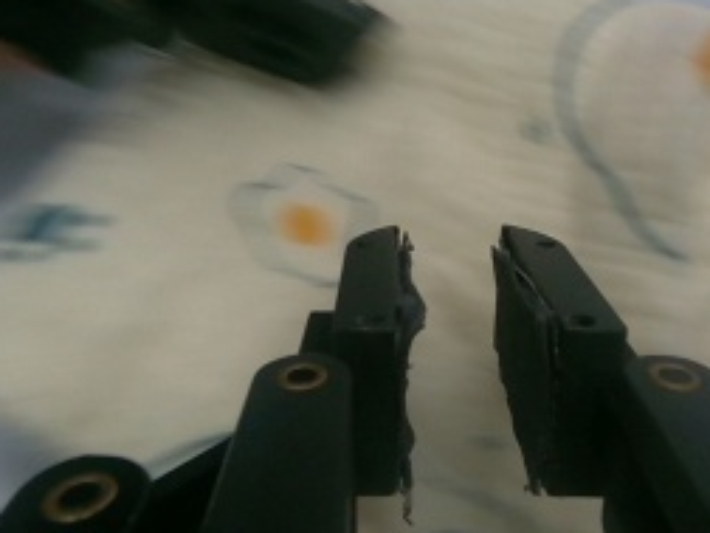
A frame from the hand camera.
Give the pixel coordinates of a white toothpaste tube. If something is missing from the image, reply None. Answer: None
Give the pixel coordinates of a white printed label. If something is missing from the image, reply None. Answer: None
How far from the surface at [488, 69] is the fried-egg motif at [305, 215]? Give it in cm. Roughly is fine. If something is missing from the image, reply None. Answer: 5 centimetres
